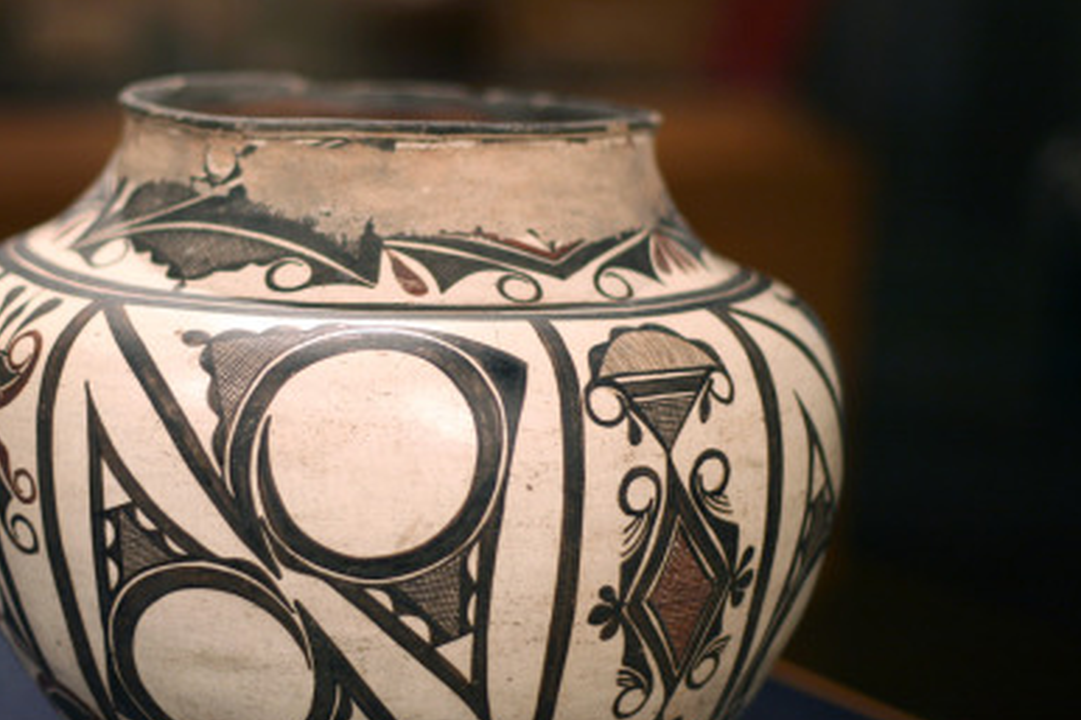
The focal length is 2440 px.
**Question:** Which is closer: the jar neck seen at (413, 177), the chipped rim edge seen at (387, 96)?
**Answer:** The jar neck.

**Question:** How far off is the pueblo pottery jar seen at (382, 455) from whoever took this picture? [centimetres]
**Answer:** 76.3 cm.

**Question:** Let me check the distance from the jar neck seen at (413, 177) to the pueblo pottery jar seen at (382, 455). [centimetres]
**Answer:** 10.8 cm.

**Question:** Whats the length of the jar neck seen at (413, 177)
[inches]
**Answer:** 7.3 in.

